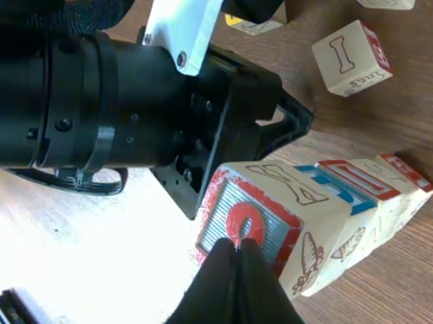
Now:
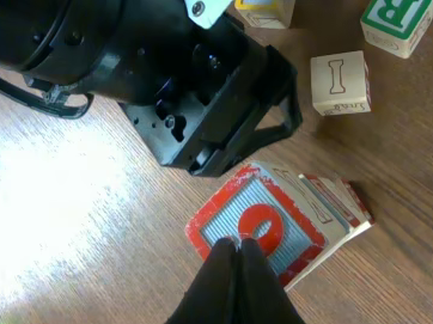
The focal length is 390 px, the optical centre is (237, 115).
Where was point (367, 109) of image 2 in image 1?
[388, 74]
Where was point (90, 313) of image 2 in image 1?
out of view
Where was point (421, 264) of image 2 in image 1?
out of view
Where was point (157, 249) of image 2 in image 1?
hidden
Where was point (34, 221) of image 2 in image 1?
[125, 279]
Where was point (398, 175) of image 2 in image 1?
out of view
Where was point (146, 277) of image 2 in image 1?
hidden
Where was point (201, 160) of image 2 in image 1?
hidden
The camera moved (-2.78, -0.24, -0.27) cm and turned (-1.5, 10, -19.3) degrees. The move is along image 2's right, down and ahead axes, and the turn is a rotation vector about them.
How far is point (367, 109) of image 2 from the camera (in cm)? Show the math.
Same point in image 1: (388, 74)
Lens distortion: small
Corrected for the turn = (388, 74) rotated by (1.5, -10, 19.3) degrees = (322, 105)
Parallax in x = 322 - 367 = -45 px
Pixels from centre = 322 - 237 = 85 px
Depth = (focal length × move right - pixels from centre × move ahead) / parallax = (390 × (-2.78) - 85 × (-0.27)) / (-45) = (-1084.2 - (-22.95)) / (-45) = -1061.25 / (-45) = 23.6 cm
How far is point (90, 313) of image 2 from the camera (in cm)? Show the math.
Same point in image 1: out of view, so can't triangulate
Depth ≈ 29.2 cm
